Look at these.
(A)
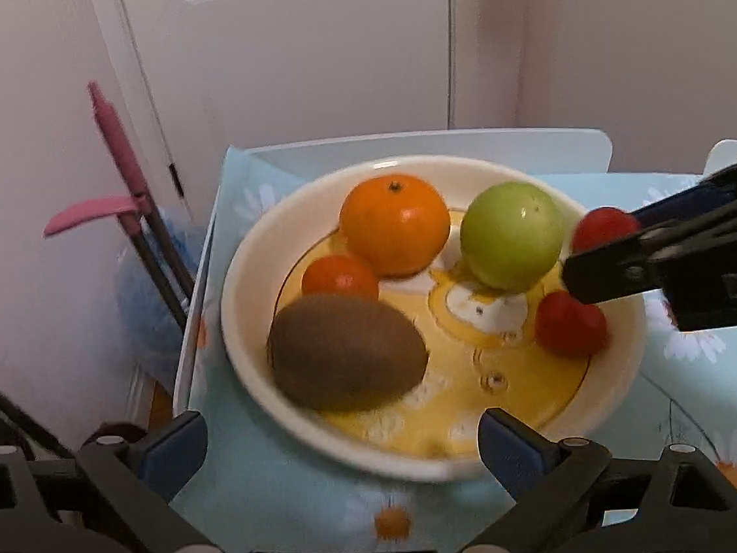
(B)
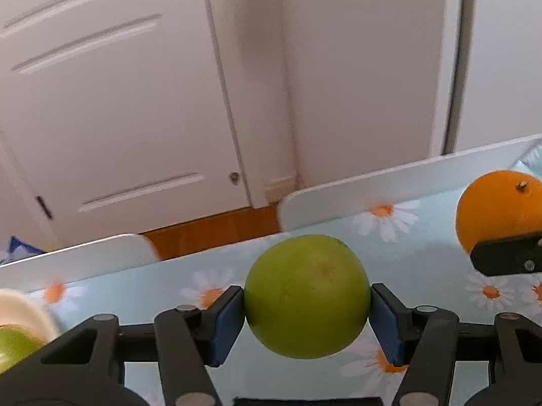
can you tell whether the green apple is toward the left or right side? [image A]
right
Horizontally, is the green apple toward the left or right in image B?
left
